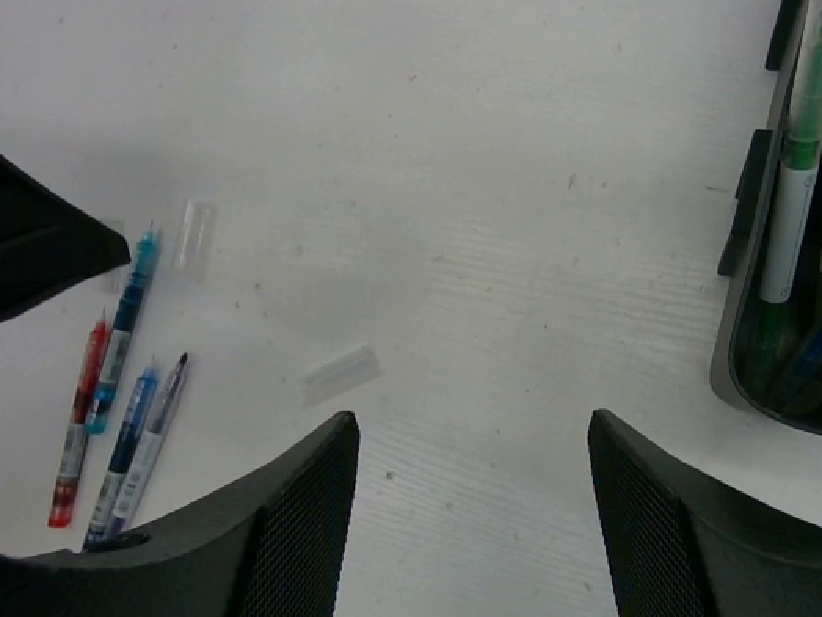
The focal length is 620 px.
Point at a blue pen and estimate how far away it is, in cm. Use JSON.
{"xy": [124, 322], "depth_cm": 34.0}
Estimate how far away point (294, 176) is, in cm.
32.6
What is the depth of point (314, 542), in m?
0.106
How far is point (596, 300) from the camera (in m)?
0.273
